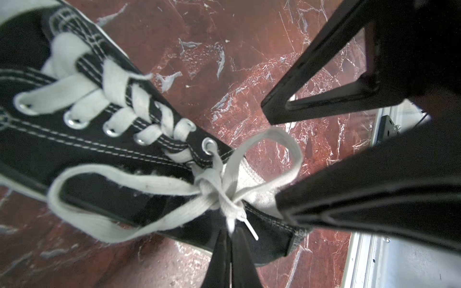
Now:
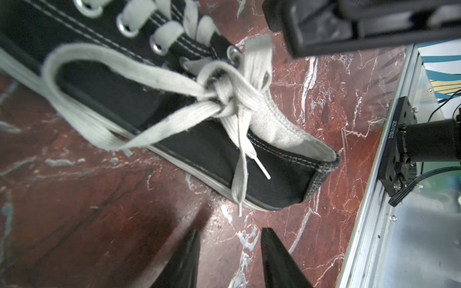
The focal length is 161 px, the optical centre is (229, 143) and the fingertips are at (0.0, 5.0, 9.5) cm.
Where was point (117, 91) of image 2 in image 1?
[110, 192]
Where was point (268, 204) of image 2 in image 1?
[255, 263]
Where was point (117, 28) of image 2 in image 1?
[103, 132]
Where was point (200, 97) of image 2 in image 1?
[186, 195]
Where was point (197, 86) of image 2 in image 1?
[183, 184]
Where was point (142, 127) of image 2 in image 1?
[138, 221]
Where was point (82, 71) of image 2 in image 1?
[80, 182]
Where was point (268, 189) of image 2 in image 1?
[255, 247]
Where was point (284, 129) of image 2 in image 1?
[264, 191]
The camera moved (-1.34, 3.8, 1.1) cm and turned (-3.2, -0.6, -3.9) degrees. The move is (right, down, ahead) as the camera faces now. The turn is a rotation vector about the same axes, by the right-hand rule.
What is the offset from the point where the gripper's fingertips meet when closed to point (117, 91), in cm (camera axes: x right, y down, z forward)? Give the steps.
In image 1: (110, 192)
Lens distortion: small, but non-square pixels can throw off triangulation
Depth ≈ 8.1 cm
Right of the camera = (x − centre x) × depth ÷ focal length = (117 − 229) × 8.1 ÷ 161 = -5.6 cm
Down from the camera = (y − centre y) × depth ÷ focal length = (91 − 143) × 8.1 ÷ 161 = -2.6 cm
Offset = (right, down, depth) − fingertips = (-5.6, -2.6, 8.1) − (0.0, 5.0, 9.5) = (-5.6, -7.6, -1.4) cm
Between the fingers? no
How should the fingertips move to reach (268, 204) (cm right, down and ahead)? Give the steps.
In image 1: (255, 263)
Lens distortion: small, but non-square pixels can throw off triangulation
Depth ≈ 11.5 cm
Right of the camera ≈ 2.7 cm
Down from the camera ≈ 4.1 cm
Offset = (right, down, depth) − fingertips = (2.7, 4.1, 11.5) − (0.0, 5.0, 9.5) = (2.7, -0.9, 2.0) cm
Between the fingers? no
